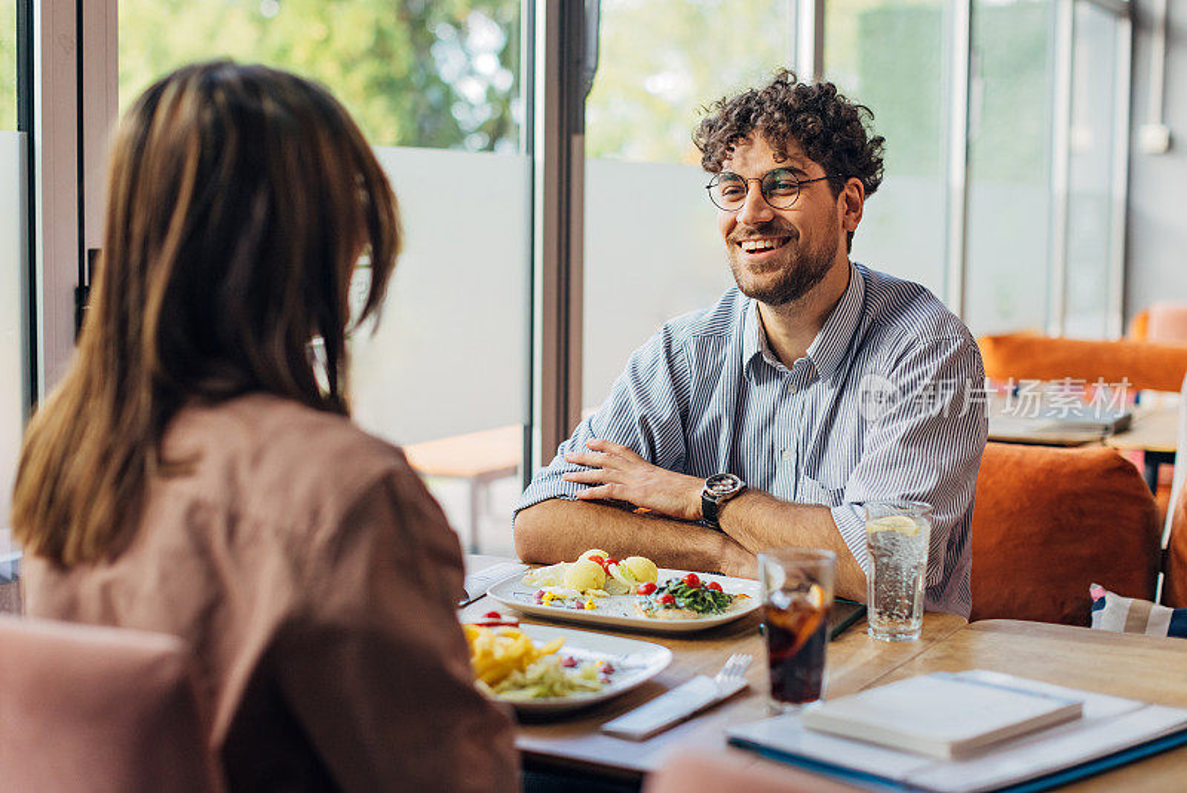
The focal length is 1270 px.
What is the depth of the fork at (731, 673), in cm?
131.8
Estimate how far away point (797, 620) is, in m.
1.201
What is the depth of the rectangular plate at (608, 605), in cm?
152.2
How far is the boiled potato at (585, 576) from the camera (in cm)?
159.3
